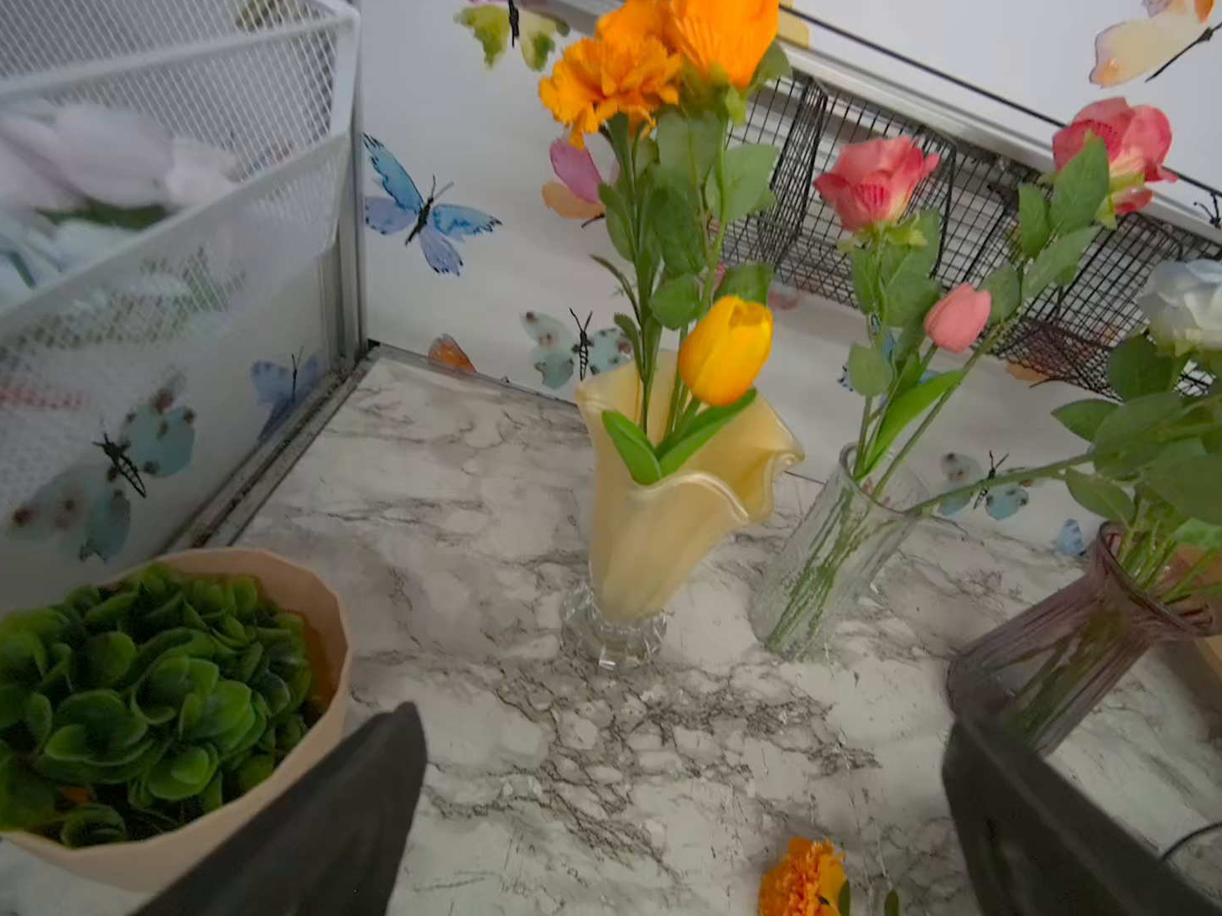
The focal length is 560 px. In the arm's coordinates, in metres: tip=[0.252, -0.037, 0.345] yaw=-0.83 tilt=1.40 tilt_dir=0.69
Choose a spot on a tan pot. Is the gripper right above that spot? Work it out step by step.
Tan pot: at (158, 856)
Spot straight below the gripper: below the picture
Offset right in the picture ≈ -0.150 m
Offset up in the picture ≈ 0.040 m
Picture right, in the arm's axes = (cos(yaw), sin(yaw)) = (cos(-0.83), sin(-0.83)) = (0.675, -0.738)
Picture up, in the arm's axes = (-sin(yaw), cos(yaw)) = (0.738, 0.675)
Move = offset right · picture right + offset up · picture up = -0.150 · (0.675, -0.738) + 0.040 · (0.738, 0.675) = (-0.072, 0.138) m
New position = tip + move = (0.252, -0.037) + (-0.072, 0.138) = (0.180, 0.101) m
Distance to move = √((-0.072)² + 0.138²) = 0.156 m
Lined up (within 0.02 m)? 0.156 ≥ 0.02, so no
